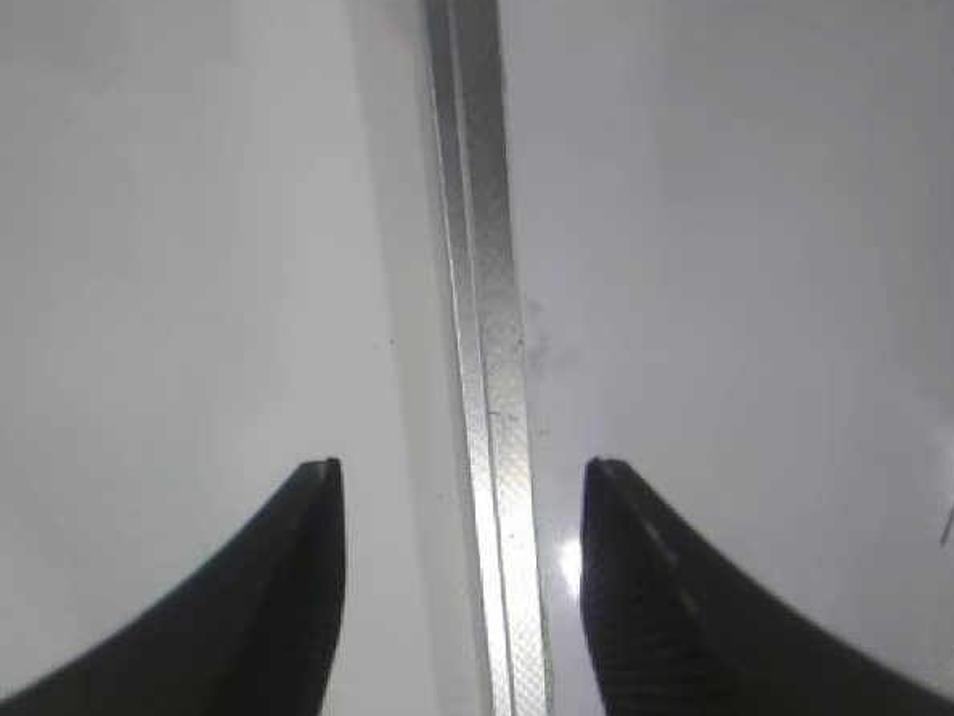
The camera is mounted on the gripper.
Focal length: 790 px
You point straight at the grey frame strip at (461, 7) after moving zero inches to the left and three inches up.
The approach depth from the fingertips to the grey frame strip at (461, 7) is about three inches.
